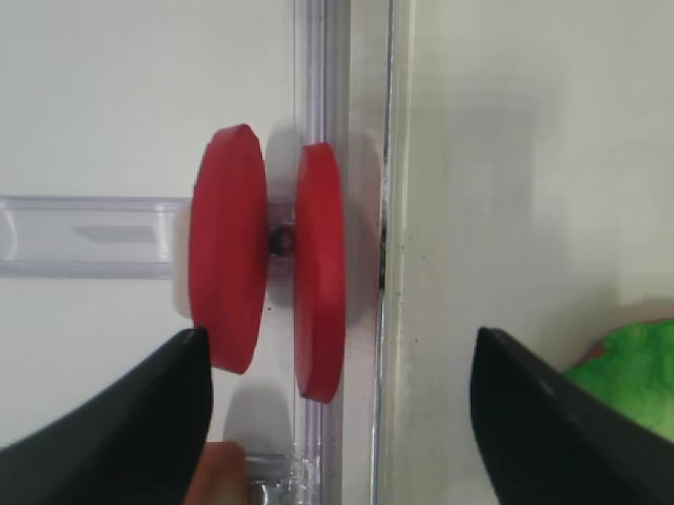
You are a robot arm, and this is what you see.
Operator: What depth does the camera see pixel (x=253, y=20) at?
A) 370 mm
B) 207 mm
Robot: B) 207 mm
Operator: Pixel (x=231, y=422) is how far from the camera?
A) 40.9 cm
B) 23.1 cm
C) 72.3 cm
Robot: B) 23.1 cm
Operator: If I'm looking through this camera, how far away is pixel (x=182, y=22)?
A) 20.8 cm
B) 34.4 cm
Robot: A) 20.8 cm
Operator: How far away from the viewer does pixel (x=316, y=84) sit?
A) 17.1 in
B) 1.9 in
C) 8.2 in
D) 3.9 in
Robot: C) 8.2 in
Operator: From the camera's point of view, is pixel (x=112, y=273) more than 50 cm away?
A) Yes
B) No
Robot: B) No
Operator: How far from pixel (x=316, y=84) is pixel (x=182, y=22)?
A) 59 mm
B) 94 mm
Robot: A) 59 mm
